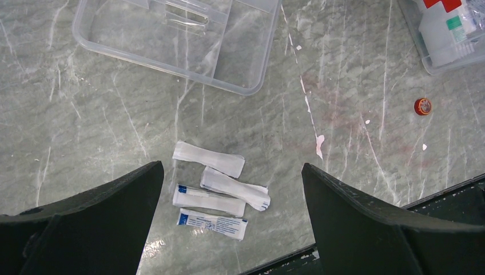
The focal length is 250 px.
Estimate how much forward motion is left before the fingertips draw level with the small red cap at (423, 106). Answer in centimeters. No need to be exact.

19 cm

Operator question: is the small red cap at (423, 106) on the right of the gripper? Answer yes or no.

yes

